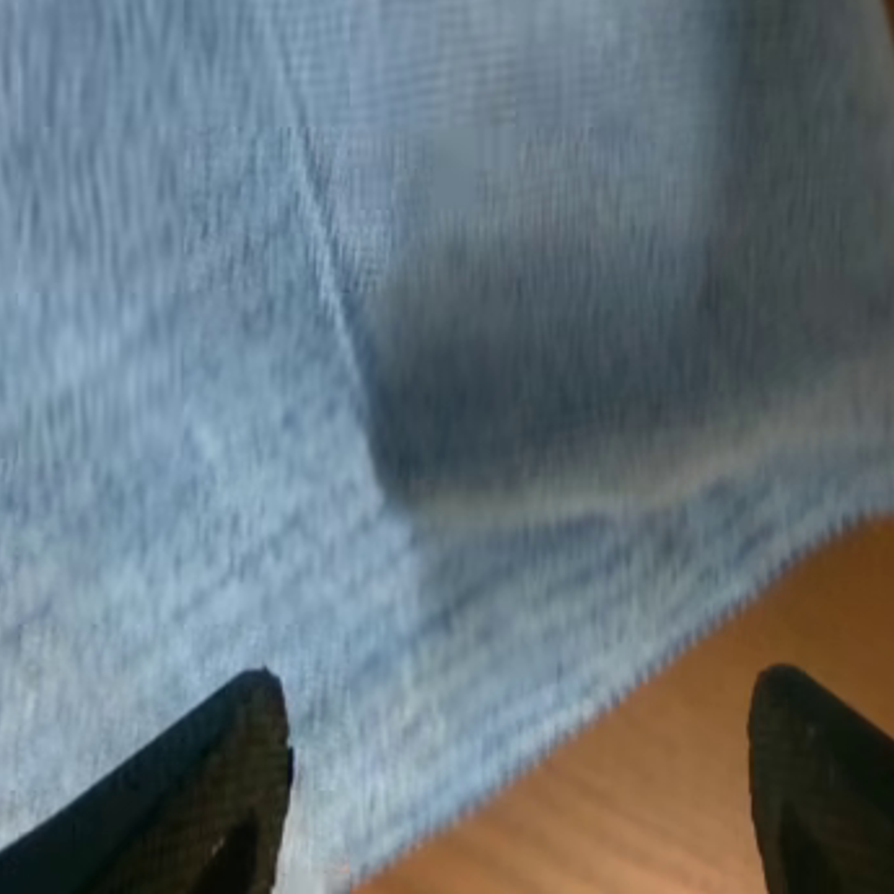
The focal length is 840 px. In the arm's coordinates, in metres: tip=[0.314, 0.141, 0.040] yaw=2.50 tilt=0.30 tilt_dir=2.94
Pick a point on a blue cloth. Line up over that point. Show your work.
Blue cloth: pixel (317, 325)
Spot straight below the gripper: (425, 539)
Gap right in the picture ≈ -0.016 m
Gap up in the picture ≈ 0.038 m
Picture right, in the arm's axes = (cos(yaw), sin(yaw)) = (cos(2.50), sin(2.50)) = (-0.801, 0.598)
Picture up, in the arm's axes = (-sin(yaw), cos(yaw)) = (-0.598, -0.801)
Move = gap right · picture right + gap up · picture up = -0.016 · (-0.801, 0.598) + 0.038 · (-0.598, -0.801) = (-0.010, -0.040) m
Target = tip + move = (0.314, 0.141) + (-0.010, -0.040) = (0.304, 0.101) m
Length of the move = √((-0.010)² + (-0.040)²) = 0.041 m
Lined up already (within 0.02 m)? 0.041 ≥ 0.02, so no
